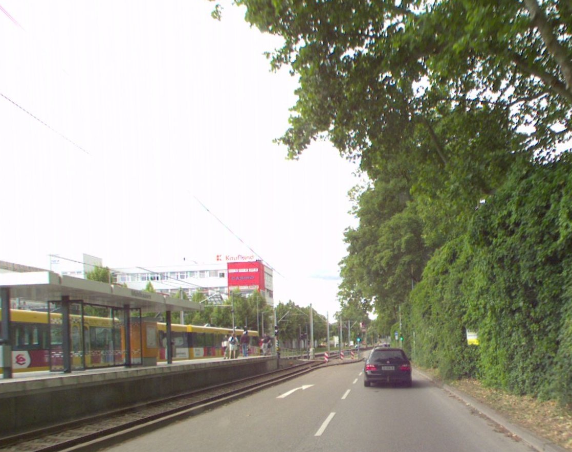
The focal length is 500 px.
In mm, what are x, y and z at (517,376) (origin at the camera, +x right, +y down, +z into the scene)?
(5287, 3276, 10213)

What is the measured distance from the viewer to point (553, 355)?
804cm

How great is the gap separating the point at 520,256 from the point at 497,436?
3800 millimetres

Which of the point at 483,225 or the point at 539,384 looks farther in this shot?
the point at 483,225

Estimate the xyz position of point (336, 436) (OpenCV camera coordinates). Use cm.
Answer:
(83, 342, 776)

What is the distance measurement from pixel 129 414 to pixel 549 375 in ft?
34.8

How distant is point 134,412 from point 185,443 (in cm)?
650

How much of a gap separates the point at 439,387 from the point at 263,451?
11.4 metres

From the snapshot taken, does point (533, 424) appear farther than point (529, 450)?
Yes

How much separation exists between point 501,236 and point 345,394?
25.1ft

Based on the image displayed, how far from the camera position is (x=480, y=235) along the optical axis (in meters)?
10.7

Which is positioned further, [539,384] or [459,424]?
[539,384]

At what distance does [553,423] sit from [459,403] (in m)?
4.79

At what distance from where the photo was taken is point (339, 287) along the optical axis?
52491mm

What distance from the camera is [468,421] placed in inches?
345

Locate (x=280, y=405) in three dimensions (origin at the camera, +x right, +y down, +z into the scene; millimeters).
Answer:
(-144, 4659, 12799)

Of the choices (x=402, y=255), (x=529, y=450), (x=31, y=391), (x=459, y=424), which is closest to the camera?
(x=529, y=450)

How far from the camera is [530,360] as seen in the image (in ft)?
31.1

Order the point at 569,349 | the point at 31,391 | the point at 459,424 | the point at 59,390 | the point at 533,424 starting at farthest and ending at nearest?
the point at 59,390, the point at 31,391, the point at 459,424, the point at 569,349, the point at 533,424

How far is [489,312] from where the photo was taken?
11514 millimetres

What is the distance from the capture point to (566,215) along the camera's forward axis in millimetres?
7844

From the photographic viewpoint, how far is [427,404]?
11851mm

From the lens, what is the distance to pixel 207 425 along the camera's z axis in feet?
32.0
